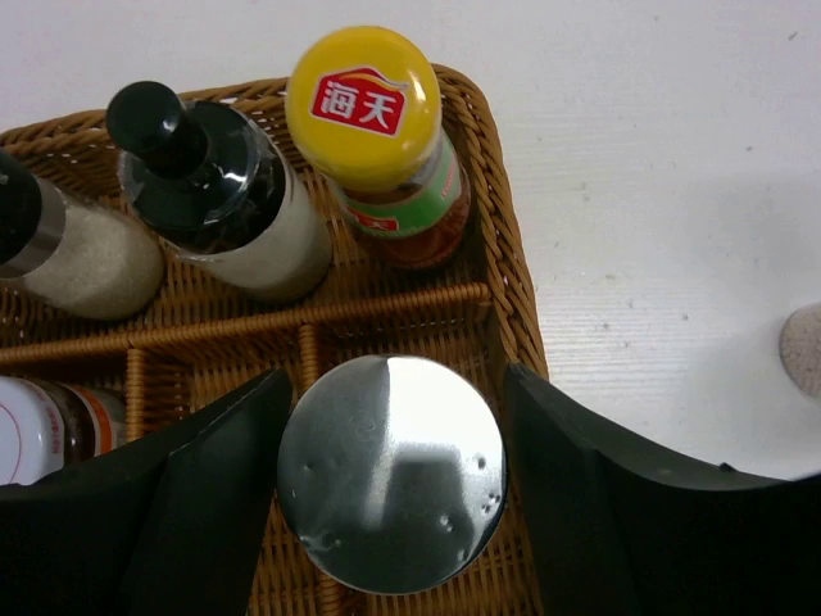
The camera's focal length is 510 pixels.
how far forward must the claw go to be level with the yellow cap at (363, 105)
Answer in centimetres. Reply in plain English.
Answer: The along-axis distance from the fingertips to the yellow cap at (363, 105) works out to 1.9 cm.
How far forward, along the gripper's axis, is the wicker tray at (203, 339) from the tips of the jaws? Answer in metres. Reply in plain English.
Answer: Counting only the direction the gripper points, the wicker tray at (203, 339) is ahead of the jaw tips by 0.064 m.
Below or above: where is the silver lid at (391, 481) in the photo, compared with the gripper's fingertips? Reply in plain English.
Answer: The silver lid at (391, 481) appears below the gripper's fingertips in the photo.
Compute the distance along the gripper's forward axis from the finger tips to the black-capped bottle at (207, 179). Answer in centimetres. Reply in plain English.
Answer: The approach depth from the fingertips to the black-capped bottle at (207, 179) is about 7.5 cm.
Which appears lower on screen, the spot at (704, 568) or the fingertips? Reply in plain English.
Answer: In the image, the spot at (704, 568) appears lower than the fingertips.
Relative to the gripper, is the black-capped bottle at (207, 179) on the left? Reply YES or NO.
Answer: YES
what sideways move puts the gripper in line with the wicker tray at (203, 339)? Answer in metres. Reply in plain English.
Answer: The left/right displacement of the wicker tray at (203, 339) relative to the tool tip is 0.094 m to the left.
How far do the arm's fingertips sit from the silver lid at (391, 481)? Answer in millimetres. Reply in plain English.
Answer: Measured from the fingertips, the silver lid at (391, 481) is 46 mm away.
